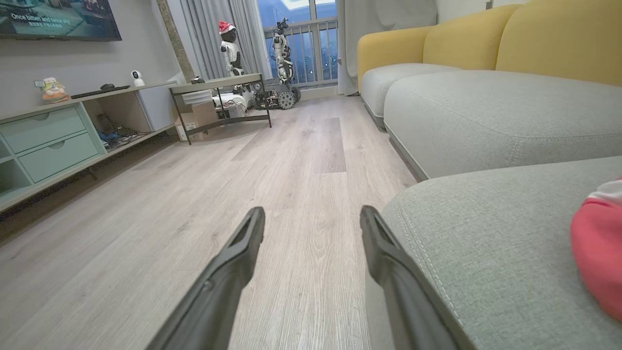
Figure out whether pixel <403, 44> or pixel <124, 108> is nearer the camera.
The closer one is pixel <124, 108>.

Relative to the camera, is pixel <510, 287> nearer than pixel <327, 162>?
yes

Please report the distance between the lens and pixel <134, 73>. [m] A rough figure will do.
Its depth is about 2.0 meters.

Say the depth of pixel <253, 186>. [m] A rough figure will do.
I'd say 1.2 meters.

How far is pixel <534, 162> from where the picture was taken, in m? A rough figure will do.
Depth: 0.4 meters.

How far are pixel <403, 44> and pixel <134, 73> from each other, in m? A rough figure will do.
Around 2.4 meters, point to point.

